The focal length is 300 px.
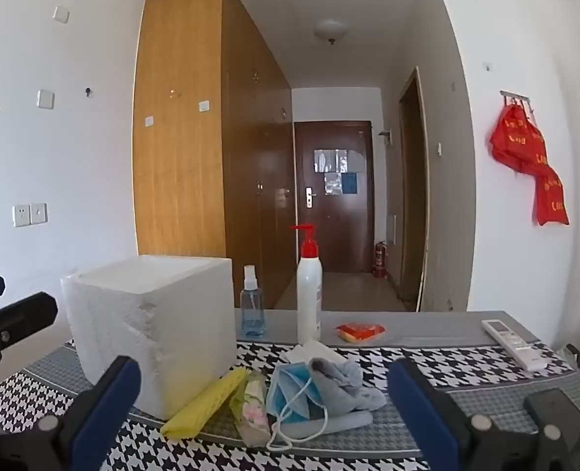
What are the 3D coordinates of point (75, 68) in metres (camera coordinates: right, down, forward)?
(-1.023, -0.892, 1.036)

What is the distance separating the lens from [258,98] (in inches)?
86.18

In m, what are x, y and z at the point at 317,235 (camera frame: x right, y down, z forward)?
(0.370, -0.003, 3.980)

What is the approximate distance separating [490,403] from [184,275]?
41.4cm

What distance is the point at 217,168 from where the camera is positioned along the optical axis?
151.2 centimetres

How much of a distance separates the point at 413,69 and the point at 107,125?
220.4 centimetres

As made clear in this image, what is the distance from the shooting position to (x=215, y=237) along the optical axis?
156.2 cm

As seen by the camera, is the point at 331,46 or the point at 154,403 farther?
the point at 331,46

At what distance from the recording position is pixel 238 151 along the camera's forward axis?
1742 millimetres

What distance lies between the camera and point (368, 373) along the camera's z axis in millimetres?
382

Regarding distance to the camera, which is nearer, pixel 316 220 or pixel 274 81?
pixel 274 81

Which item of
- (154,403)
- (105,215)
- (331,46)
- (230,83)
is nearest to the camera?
(154,403)

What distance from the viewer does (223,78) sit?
1480mm

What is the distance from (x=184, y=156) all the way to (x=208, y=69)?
0.53 m

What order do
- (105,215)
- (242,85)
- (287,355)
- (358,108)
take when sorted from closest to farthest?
1. (287,355)
2. (105,215)
3. (242,85)
4. (358,108)

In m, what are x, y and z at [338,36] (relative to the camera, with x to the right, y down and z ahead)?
(0.481, -1.856, 2.302)

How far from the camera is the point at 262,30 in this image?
7.322 feet

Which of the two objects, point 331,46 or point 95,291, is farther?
point 331,46

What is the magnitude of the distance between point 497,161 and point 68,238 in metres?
2.05

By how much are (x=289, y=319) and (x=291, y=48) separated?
289.9 cm

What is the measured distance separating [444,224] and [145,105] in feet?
6.35

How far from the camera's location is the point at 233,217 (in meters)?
1.67

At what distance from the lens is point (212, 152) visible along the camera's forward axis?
1.50 metres
